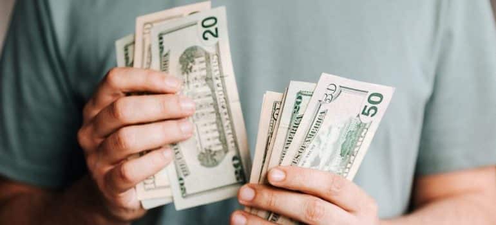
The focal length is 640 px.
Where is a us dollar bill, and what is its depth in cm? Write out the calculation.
Pixel: (214, 107)
Edges: (193, 15), (214, 200)
Span in pixels = √((214 - 193)² + (200 - 15)²) = 186 px
True span ≈ 15.3 cm
Depth = focal length · true span / span in pixels = 640 · 15.3 / 186 = 52.6 cm
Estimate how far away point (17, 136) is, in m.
0.61
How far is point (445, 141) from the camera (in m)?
0.55
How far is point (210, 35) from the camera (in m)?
0.52
